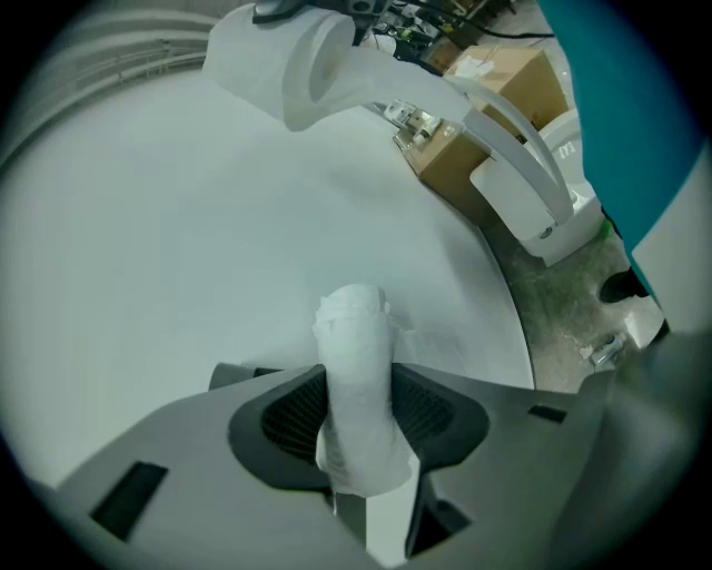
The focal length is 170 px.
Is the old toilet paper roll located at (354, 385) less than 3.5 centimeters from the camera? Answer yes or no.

No.

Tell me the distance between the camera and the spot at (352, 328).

9.5 centimeters.

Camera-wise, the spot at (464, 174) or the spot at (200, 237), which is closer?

The spot at (200, 237).

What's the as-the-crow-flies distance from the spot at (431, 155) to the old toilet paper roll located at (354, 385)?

94.1 centimeters.

